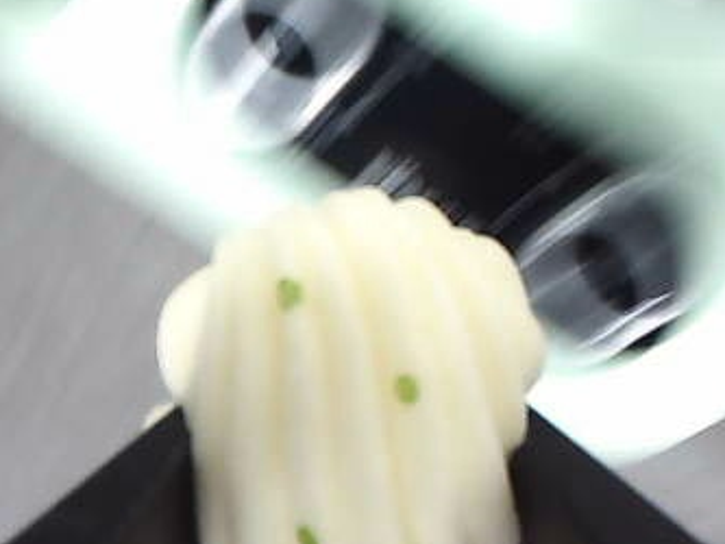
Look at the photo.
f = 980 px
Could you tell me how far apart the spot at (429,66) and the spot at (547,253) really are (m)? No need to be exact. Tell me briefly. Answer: distance from the spot at (429,66) to the spot at (547,253) is roughly 0.05 m
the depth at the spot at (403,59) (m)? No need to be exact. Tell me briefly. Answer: Along the camera's viewing axis, the spot at (403,59) is 0.22 m out.
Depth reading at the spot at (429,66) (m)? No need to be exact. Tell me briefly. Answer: From the viewpoint of this photo, the spot at (429,66) is 0.22 m away.
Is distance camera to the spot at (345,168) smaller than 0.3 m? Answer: Yes
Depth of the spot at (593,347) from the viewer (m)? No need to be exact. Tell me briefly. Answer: Measured from the camera, the spot at (593,347) is 0.23 m away.
